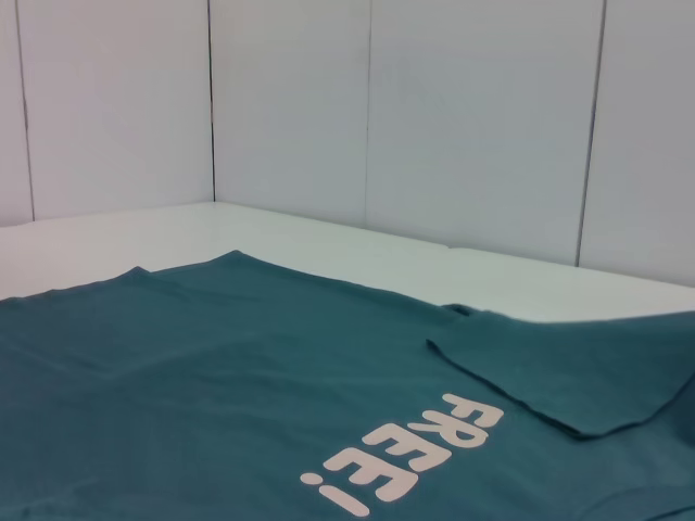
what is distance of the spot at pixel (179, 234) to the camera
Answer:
1079 mm
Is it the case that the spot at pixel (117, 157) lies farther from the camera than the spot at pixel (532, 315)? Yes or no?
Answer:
yes
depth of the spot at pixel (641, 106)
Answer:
879 mm
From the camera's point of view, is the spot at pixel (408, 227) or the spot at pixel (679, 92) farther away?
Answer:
the spot at pixel (408, 227)
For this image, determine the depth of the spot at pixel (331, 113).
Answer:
1208 mm
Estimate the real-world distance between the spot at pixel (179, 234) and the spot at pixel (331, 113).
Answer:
359 mm
